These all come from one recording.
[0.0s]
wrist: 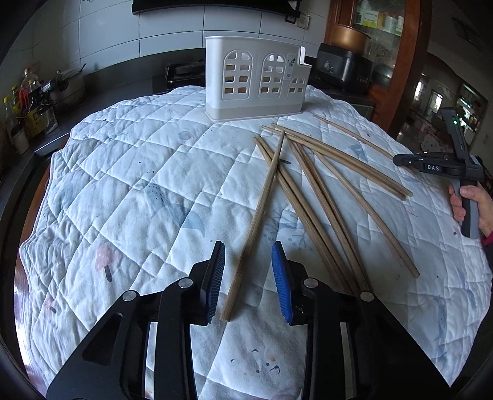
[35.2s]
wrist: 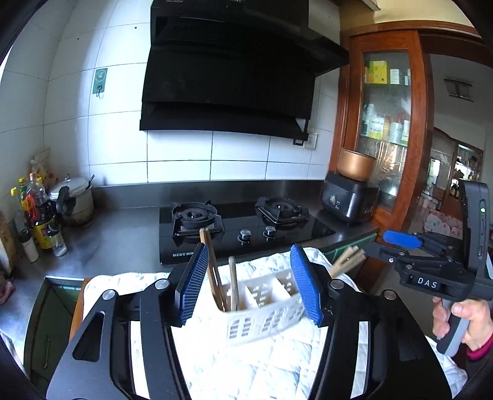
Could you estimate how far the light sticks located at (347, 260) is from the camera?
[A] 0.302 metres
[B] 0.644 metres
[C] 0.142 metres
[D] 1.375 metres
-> [A] 0.302 metres
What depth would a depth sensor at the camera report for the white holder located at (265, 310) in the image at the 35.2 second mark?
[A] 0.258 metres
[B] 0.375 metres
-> [A] 0.258 metres
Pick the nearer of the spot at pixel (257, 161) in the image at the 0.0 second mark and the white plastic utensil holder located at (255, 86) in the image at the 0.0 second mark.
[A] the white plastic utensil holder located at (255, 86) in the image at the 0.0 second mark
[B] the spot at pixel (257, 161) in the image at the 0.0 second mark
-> [B] the spot at pixel (257, 161) in the image at the 0.0 second mark
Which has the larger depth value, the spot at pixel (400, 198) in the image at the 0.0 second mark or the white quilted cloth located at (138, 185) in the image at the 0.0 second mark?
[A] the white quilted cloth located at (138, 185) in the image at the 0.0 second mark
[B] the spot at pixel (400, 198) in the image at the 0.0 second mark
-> [B] the spot at pixel (400, 198) in the image at the 0.0 second mark
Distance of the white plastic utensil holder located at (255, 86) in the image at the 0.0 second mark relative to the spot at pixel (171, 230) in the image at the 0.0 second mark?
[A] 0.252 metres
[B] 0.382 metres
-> [A] 0.252 metres
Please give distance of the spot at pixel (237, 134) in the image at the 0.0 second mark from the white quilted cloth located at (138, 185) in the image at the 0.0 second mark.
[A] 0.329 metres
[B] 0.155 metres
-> [B] 0.155 metres
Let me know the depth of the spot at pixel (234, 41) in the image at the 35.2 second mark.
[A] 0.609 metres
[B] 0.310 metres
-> [A] 0.609 metres
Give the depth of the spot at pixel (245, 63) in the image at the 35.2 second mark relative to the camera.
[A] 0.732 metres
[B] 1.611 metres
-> [A] 0.732 metres
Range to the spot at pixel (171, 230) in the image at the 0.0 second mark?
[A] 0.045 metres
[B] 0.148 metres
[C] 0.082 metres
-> [B] 0.148 metres
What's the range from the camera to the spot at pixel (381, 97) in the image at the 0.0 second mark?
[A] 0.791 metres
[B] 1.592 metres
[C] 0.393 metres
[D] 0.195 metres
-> [A] 0.791 metres
